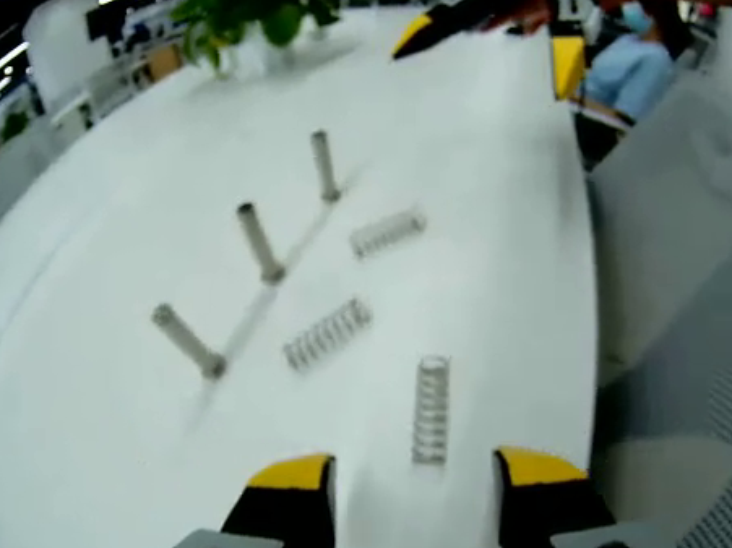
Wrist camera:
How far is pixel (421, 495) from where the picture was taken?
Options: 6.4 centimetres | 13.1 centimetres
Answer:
13.1 centimetres
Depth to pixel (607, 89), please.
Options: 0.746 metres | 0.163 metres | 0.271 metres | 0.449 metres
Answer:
0.746 metres
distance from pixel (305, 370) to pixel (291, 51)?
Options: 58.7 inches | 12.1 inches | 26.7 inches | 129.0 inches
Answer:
26.7 inches
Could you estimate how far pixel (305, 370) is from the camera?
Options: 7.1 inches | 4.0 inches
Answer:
7.1 inches
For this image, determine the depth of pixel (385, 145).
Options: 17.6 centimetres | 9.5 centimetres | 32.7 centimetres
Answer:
32.7 centimetres
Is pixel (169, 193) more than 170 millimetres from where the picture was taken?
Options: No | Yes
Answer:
Yes
